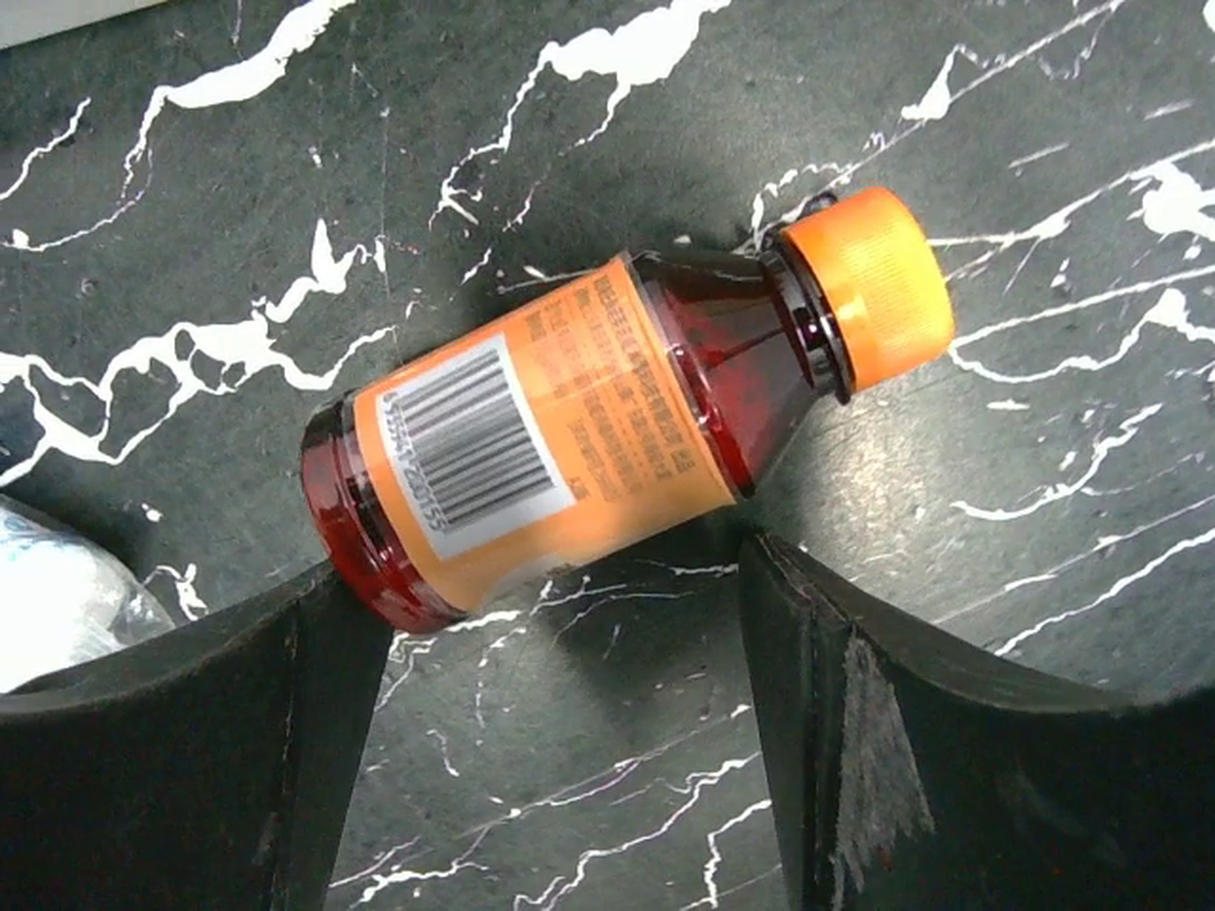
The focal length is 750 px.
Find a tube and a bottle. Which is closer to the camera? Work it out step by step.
Tube: at (48, 589), depth ≈ 14.4 cm
Bottle: at (589, 437), depth ≈ 10.6 cm
Compare the depths: 10.6 < 14.4
Answer: bottle
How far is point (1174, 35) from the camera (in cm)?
12.3
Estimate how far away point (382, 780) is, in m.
0.175
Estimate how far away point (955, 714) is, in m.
0.062
